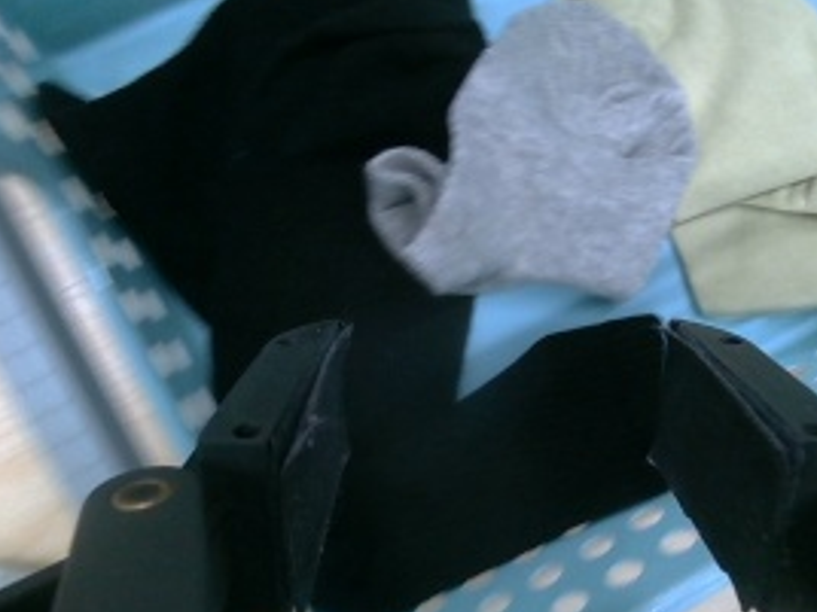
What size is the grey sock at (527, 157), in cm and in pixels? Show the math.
Physical size ≈ 8.0 cm
Edge pixels: (461, 90), (647, 279)
Size in the image = √((647 − 461)² + (279 − 90)²) = 265 px
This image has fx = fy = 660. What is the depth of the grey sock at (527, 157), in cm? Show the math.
Depth = focal length × physical size ÷ size in the image = 660 × 8.0 ÷ 265 = 19.9 cm
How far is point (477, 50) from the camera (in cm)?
19.3
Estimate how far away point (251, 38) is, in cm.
18.7
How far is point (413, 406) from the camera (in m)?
0.20
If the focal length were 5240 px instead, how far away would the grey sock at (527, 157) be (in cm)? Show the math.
Depth = focal length × physical size ÷ size in the image = 5240 × 8.0 ÷ 265 = 158.2 cm
